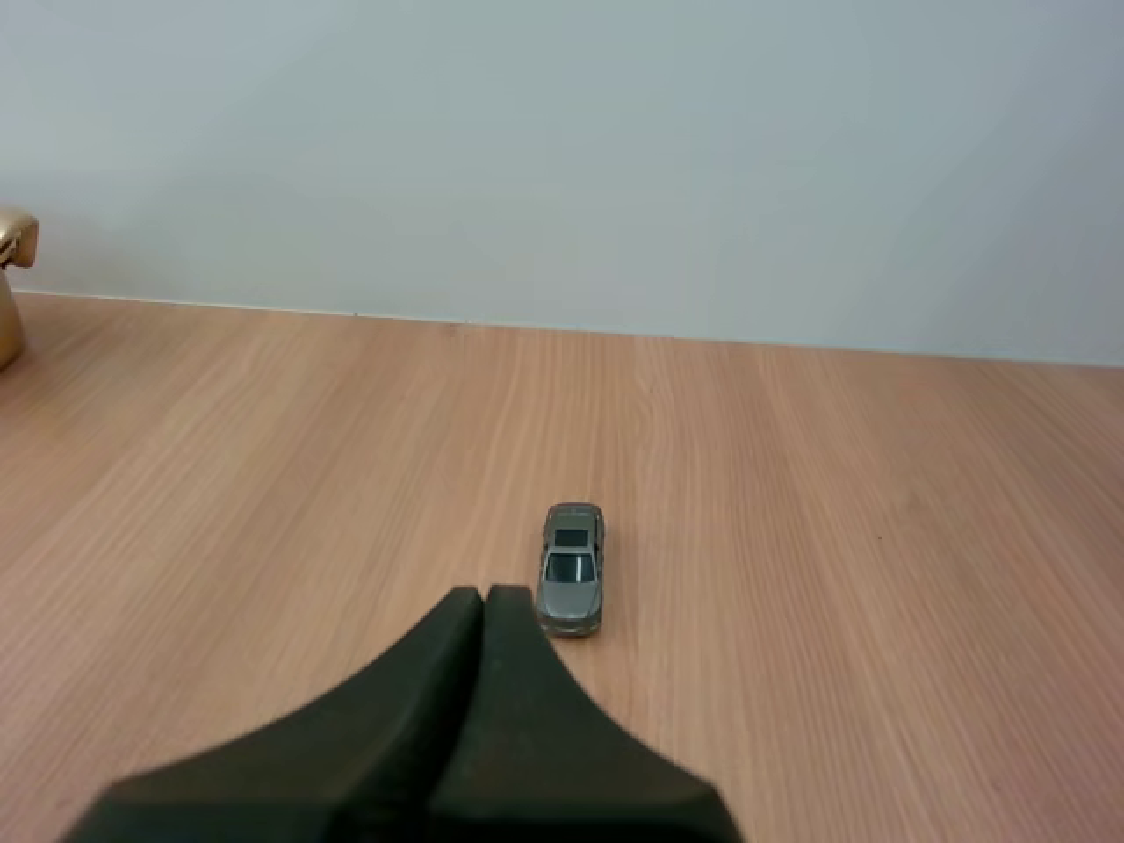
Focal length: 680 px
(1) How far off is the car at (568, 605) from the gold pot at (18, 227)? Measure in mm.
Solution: 365mm.
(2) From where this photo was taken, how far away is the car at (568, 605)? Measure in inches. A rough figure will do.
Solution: 10in.
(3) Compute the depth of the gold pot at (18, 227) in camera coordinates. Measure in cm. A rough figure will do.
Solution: 37cm.
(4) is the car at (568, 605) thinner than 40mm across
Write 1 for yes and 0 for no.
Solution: 1
